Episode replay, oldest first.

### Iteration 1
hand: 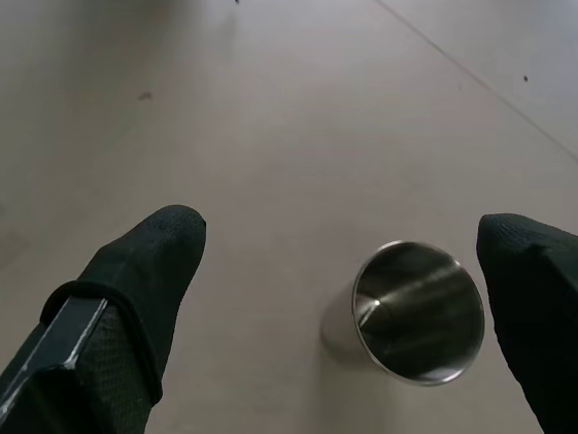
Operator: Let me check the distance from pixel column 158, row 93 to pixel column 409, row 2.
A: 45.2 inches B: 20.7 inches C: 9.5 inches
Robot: C
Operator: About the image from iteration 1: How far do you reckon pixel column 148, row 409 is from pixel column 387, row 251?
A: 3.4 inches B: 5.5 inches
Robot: B

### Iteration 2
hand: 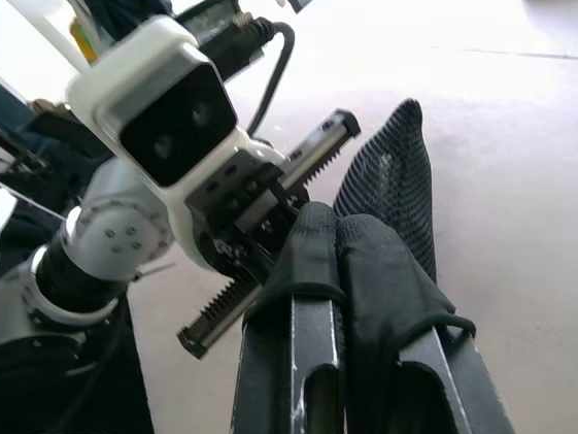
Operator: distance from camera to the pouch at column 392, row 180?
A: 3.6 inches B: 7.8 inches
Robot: B
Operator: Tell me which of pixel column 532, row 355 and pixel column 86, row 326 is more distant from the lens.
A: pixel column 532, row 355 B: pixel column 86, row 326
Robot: B

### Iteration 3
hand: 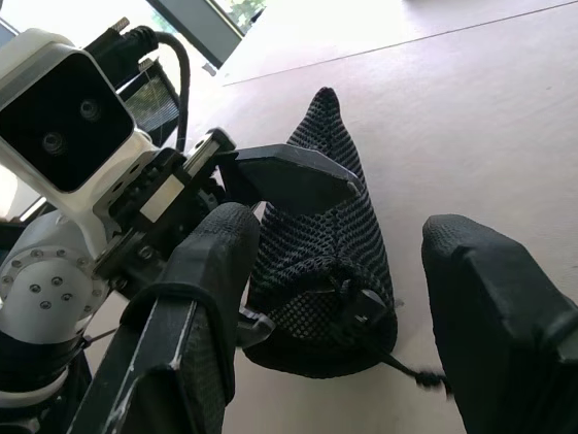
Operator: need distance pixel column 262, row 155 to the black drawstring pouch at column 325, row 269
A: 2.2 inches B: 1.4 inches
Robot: A

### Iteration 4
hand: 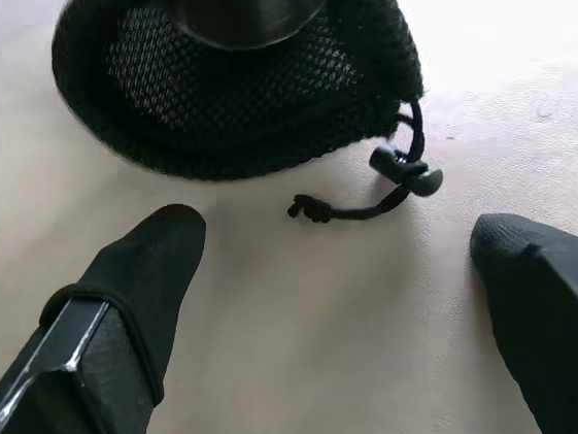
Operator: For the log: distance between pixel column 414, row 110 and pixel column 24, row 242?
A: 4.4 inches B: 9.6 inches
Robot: A

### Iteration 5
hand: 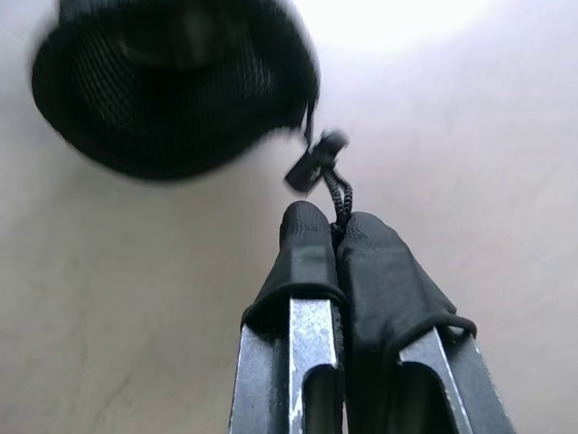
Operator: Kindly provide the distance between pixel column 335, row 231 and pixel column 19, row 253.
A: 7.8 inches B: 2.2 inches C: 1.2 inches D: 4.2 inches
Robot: D
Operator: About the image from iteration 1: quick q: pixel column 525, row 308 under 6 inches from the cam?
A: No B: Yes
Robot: B
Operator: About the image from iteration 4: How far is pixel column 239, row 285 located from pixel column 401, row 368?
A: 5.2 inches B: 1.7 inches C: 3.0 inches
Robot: B
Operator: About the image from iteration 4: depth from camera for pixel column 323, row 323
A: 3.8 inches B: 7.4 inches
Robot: A
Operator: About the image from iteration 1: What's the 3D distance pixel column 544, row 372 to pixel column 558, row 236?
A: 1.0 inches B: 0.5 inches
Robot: A
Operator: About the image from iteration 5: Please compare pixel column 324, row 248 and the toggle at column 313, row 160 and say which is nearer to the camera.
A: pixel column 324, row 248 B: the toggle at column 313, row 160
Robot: A
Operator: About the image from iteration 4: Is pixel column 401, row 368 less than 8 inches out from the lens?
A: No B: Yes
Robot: B
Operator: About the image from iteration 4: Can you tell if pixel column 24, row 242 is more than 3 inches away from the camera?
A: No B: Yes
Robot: B
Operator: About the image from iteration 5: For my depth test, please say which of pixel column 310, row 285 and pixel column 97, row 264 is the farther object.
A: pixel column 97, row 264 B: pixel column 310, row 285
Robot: A
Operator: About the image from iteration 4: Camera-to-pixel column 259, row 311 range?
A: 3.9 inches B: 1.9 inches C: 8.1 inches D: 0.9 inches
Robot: A
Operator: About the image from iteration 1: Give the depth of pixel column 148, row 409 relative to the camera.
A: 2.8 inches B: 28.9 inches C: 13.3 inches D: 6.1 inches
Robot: A
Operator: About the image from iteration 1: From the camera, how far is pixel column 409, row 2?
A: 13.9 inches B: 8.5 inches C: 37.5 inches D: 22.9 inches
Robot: A
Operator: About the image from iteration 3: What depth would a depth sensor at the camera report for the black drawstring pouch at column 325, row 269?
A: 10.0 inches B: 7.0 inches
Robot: B
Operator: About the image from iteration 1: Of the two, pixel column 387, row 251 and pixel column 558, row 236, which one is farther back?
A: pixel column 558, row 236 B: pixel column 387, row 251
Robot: B
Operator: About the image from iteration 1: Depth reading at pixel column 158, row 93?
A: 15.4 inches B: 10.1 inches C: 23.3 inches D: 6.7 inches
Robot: B
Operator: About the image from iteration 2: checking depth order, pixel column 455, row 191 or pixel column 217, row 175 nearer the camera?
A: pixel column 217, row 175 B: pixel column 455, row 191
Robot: A
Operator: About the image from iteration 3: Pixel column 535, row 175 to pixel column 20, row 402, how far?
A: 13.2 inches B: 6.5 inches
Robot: A
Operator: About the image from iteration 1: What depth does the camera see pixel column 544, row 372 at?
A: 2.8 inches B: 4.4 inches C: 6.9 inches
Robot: A
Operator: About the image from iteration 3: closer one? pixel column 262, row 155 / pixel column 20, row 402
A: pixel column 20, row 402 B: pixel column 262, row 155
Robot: B
